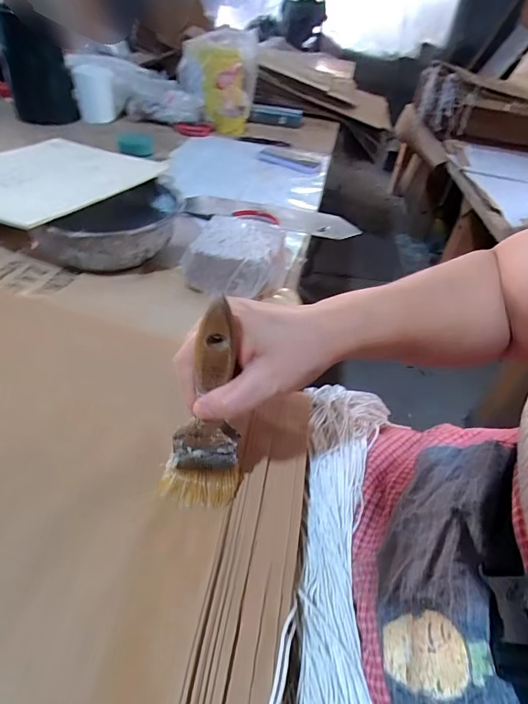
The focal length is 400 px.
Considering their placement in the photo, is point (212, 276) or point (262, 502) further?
point (212, 276)

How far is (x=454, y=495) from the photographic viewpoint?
0.285 m

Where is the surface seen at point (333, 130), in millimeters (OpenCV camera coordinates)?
(236, -755, 1352)

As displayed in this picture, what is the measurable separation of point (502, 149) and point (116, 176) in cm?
178.4

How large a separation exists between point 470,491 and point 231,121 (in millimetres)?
1234

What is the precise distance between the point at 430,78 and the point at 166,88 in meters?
1.569

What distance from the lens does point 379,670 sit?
273 mm

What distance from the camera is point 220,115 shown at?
1.219 metres

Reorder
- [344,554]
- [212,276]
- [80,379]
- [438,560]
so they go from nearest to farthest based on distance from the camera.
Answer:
[438,560]
[344,554]
[80,379]
[212,276]

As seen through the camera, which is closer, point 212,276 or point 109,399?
point 109,399

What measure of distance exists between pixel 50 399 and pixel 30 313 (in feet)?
0.305

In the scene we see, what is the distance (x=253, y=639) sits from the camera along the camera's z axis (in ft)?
0.848

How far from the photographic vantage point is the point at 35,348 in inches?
16.32

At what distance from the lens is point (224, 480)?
30.2cm

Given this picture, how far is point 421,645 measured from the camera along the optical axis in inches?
9.25

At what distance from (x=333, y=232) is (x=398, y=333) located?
0.507 meters

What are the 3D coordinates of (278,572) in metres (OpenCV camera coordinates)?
(0.011, 0.162, 0.292)

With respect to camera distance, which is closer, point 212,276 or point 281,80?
point 212,276

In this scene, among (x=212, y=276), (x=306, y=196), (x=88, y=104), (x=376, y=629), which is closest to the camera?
(x=376, y=629)

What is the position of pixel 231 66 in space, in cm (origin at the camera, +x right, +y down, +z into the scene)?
(-9.8, -85.6, 118.8)

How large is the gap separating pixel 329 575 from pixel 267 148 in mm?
1050

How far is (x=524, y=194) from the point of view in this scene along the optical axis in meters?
1.553

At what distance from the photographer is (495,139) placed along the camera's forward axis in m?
1.778
